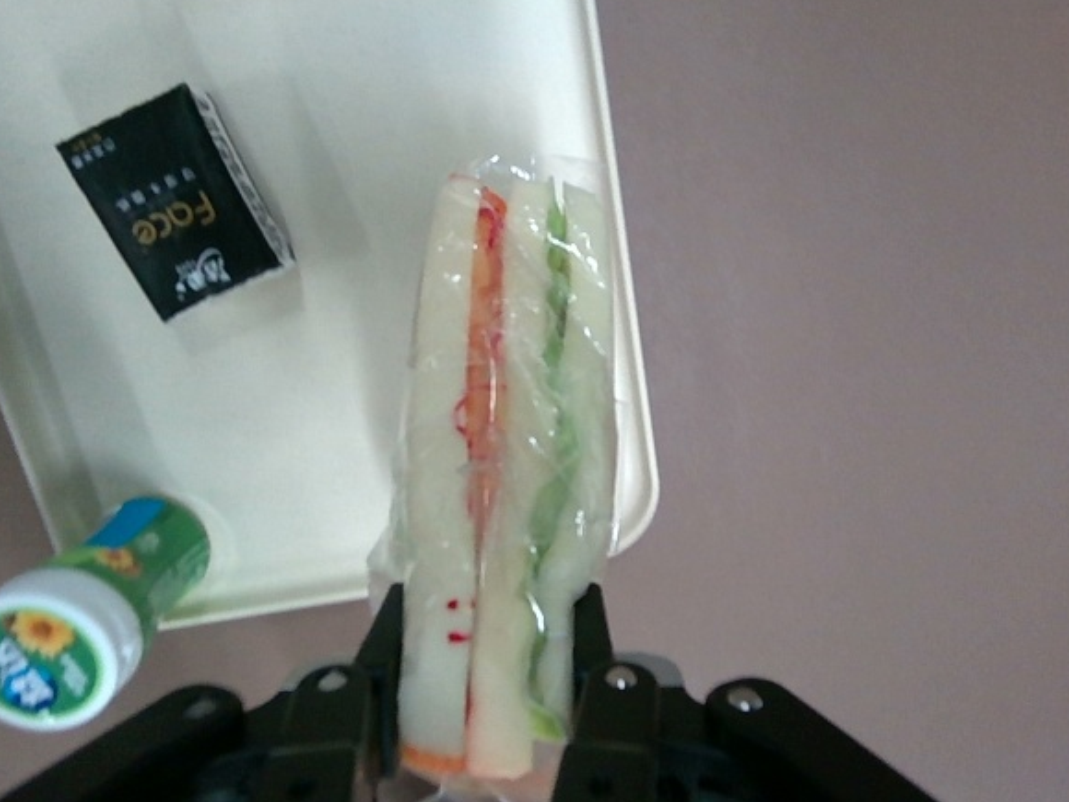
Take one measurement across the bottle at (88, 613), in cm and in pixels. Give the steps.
Real span: about 5.0 cm
Edge pixels: (52, 560), (131, 676)
Apparent span = sqrt((131 - 52)^2 + (676 - 560)^2) = 140 px
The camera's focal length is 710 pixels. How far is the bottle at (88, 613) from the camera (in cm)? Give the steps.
Depth = focal length * real span / apparent span = 710 * 5.0 / 140 = 25.4 cm
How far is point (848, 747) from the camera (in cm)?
9.1
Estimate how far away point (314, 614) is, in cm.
33.5
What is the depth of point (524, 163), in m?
0.284
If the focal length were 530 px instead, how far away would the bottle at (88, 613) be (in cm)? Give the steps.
Depth = focal length * real span / apparent span = 530 * 5.0 / 140 = 18.9 cm
